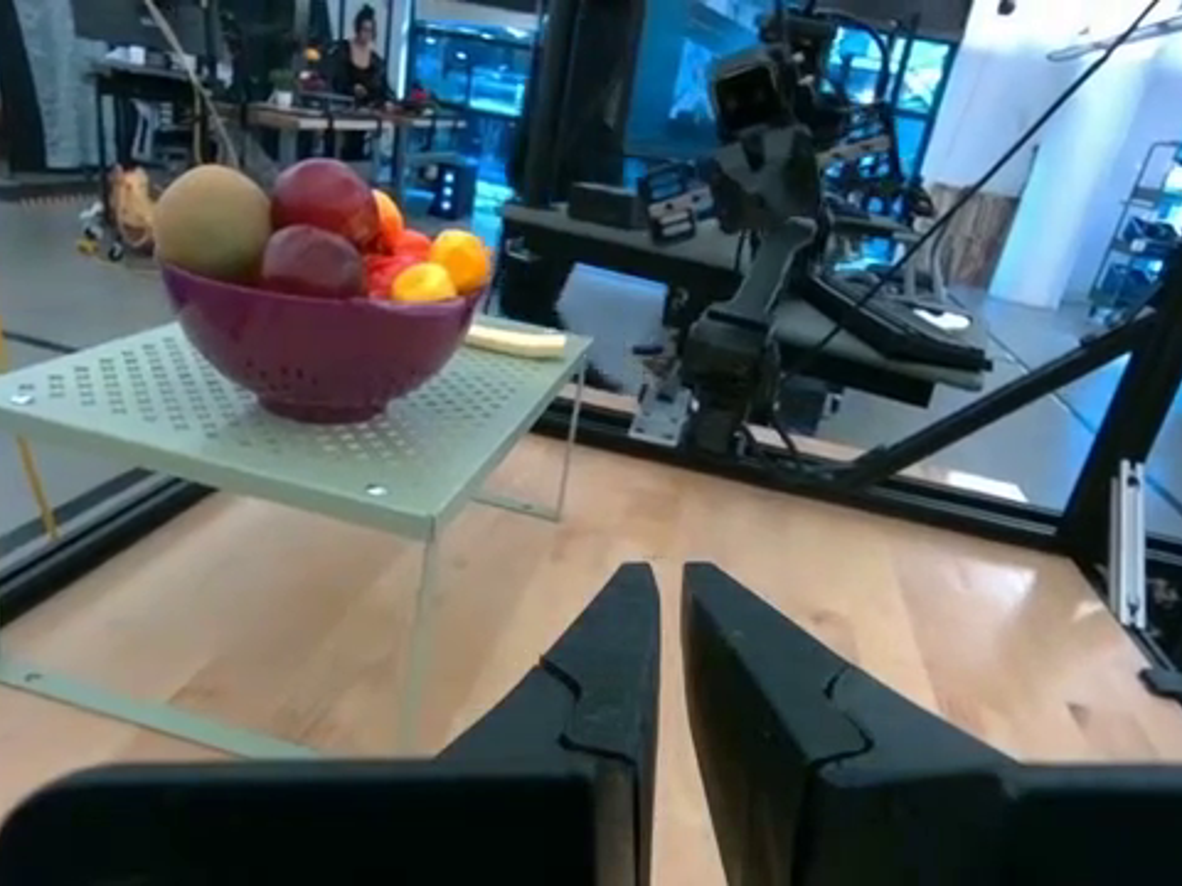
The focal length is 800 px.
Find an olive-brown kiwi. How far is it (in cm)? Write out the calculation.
Pixel: (210, 220)
Opposite edges: (158, 204), (266, 236)
Apparent span = √((266 - 158)² + (236 - 204)²) = 113 px
Actual span ≈ 4.8 cm
Depth = focal length · actual span / apparent span = 800 · 4.8 / 113 = 34.0 cm
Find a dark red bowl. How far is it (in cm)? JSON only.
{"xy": [321, 345], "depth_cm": 33.1}
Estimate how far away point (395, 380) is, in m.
0.36
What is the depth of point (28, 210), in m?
4.83
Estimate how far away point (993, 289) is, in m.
4.98
